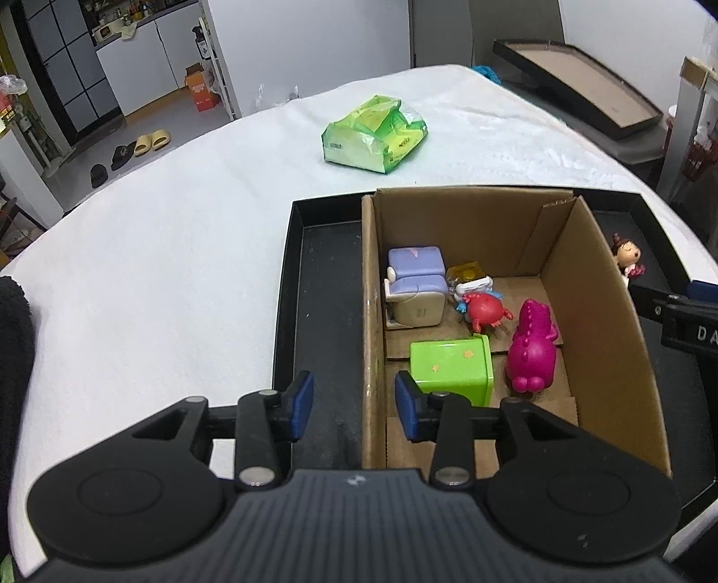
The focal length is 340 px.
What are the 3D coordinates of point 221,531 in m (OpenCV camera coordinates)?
(-0.022, 0.038, 0.042)

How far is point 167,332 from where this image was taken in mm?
281

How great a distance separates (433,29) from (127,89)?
2116 millimetres

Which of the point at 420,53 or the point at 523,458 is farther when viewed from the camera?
the point at 420,53

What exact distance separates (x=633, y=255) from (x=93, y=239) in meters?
0.684

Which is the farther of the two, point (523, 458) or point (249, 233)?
point (249, 233)

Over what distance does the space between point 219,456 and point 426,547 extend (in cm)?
21.9

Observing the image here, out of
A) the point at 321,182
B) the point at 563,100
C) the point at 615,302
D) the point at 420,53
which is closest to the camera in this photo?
the point at 615,302

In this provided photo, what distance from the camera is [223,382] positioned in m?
0.248

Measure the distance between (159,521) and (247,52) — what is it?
152.9cm

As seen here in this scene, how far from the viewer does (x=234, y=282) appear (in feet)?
1.003

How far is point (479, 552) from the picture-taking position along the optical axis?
3.8cm

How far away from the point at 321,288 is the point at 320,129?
0.302 m

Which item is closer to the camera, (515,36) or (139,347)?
(139,347)

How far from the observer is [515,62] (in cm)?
51.6

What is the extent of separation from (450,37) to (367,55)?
419 mm

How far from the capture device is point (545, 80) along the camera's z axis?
1.585ft

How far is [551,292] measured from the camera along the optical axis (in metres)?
0.233

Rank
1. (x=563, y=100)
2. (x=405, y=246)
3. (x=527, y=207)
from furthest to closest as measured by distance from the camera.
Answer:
(x=563, y=100) → (x=405, y=246) → (x=527, y=207)

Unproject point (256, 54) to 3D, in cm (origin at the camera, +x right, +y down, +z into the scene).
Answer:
(-40.7, -102.4, 108.5)

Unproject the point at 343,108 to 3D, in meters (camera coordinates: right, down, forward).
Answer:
(-0.017, -0.316, 0.491)

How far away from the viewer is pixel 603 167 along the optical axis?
352 mm

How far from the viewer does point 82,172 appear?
1586 millimetres
